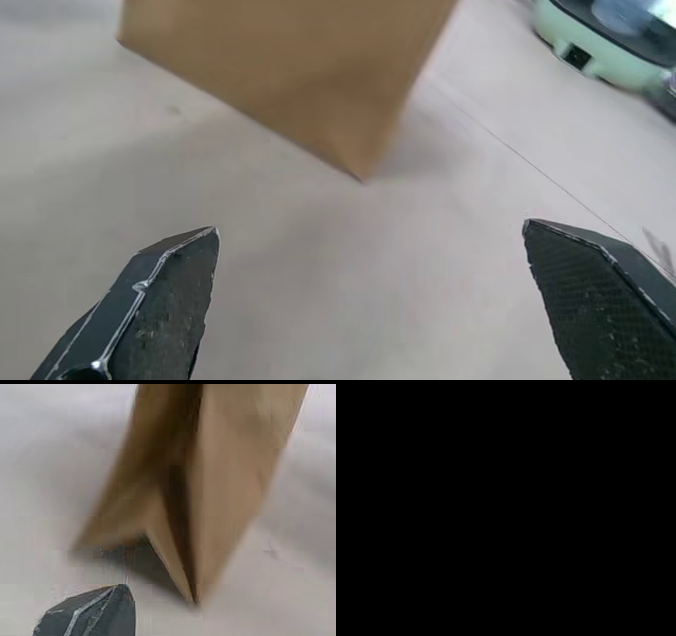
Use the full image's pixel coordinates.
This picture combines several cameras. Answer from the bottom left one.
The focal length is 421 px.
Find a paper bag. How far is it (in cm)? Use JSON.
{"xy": [214, 440], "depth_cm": 17.3}
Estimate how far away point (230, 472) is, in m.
0.184
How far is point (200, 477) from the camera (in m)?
0.177
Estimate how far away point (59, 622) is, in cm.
7.2
